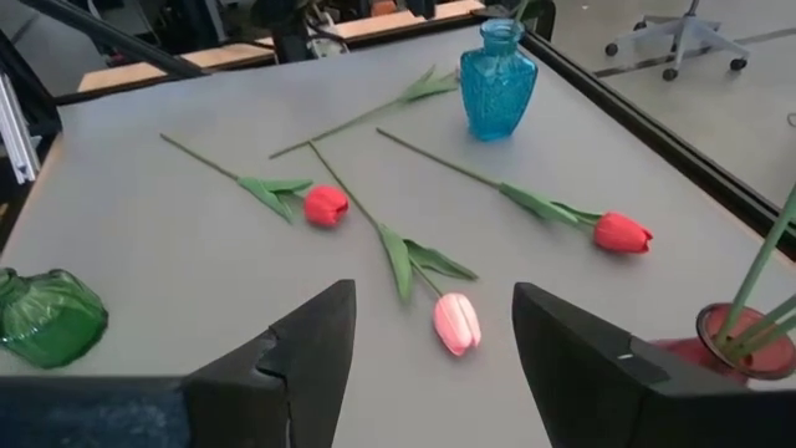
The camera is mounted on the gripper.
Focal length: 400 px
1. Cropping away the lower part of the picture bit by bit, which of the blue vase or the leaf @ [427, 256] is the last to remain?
the blue vase
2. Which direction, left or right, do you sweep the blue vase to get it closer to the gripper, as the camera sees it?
left
